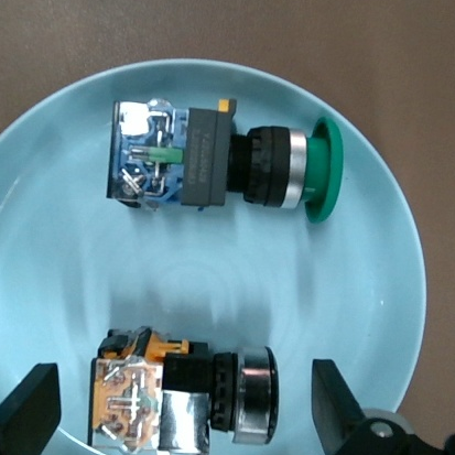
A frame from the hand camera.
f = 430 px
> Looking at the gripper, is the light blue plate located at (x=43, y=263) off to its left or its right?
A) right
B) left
B
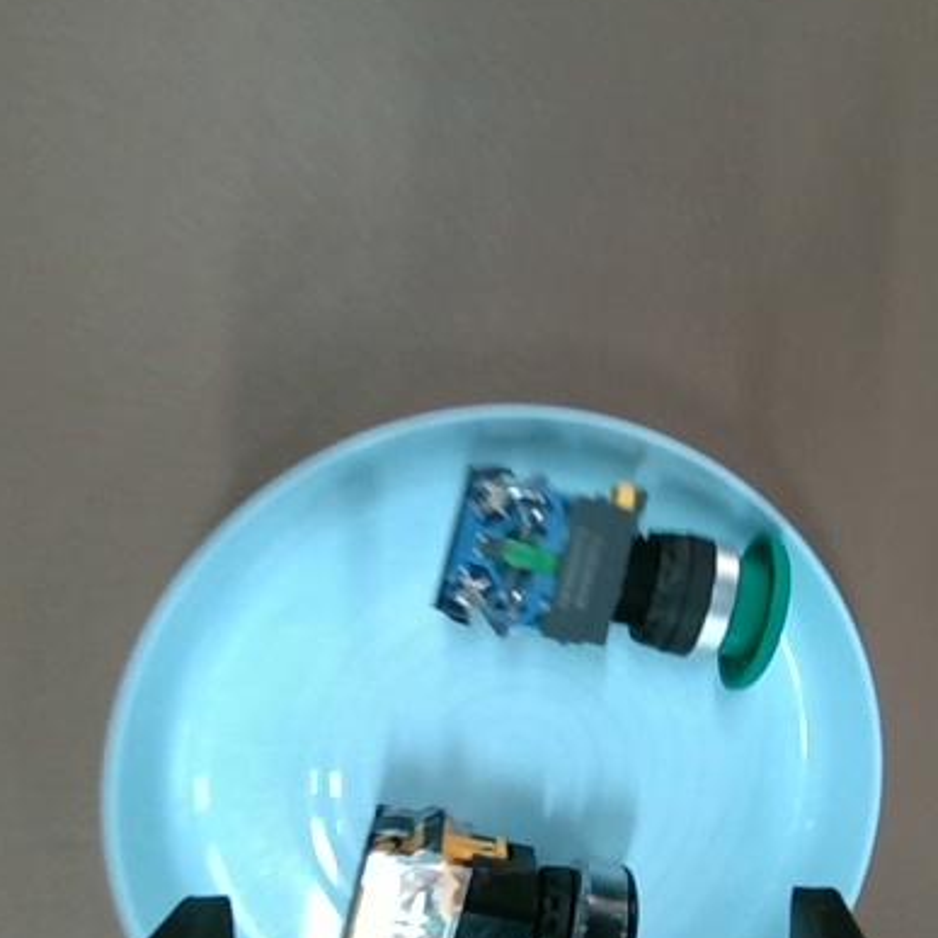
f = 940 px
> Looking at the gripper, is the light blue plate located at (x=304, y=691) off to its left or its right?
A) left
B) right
A
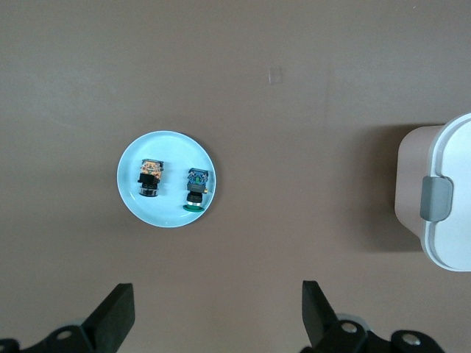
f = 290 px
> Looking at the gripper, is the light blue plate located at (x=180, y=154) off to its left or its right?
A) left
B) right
A
